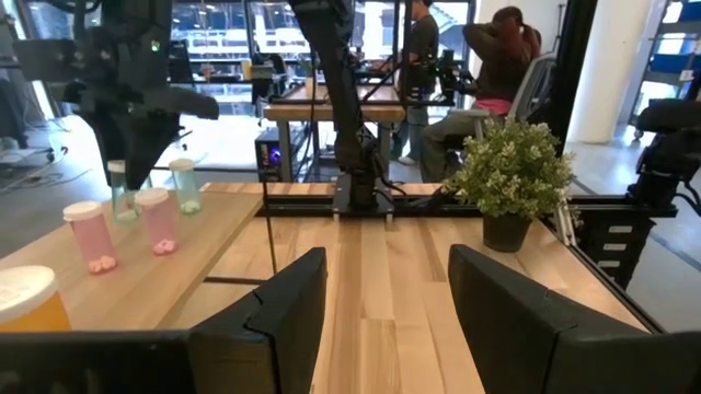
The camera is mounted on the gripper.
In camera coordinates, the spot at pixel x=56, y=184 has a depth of 3089 millimetres.
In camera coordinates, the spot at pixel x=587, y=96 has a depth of 4062 millimetres.
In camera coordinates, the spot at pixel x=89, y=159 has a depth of 3684 millimetres.
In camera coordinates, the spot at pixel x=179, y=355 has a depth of 36 millimetres.
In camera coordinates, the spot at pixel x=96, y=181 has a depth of 3172 millimetres.
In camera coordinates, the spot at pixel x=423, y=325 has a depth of 456 millimetres.
